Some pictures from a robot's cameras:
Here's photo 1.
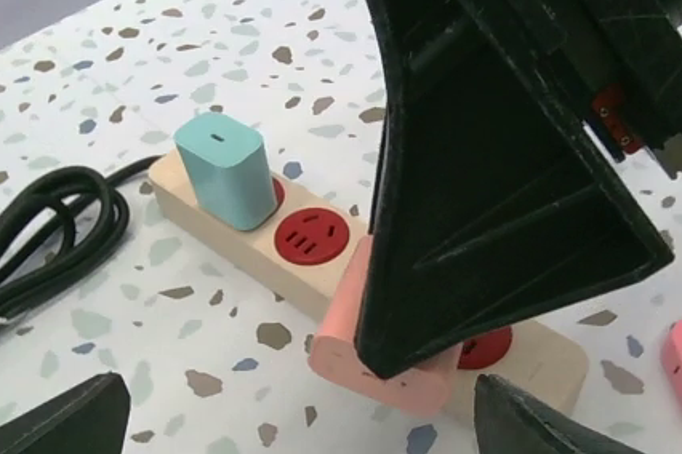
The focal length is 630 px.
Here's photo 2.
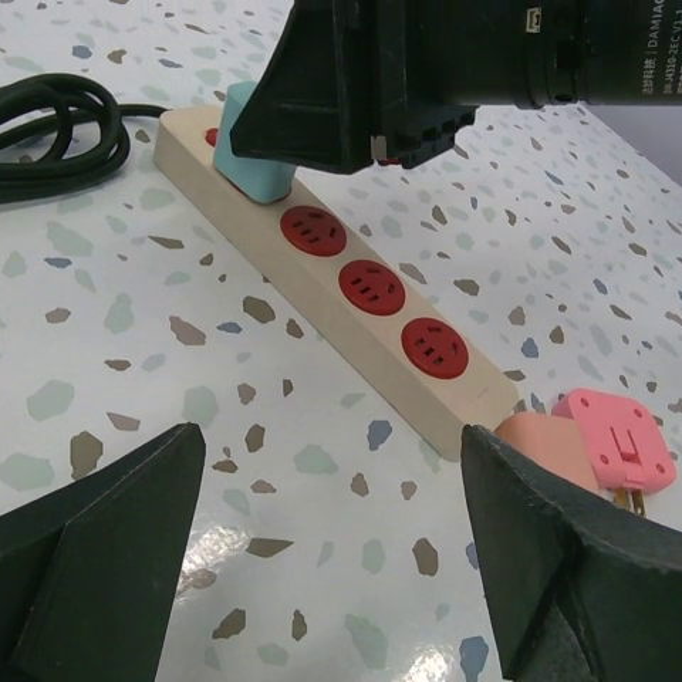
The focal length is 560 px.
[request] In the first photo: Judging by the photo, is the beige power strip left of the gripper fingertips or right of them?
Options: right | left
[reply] right
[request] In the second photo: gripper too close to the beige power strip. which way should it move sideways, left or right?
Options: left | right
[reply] left
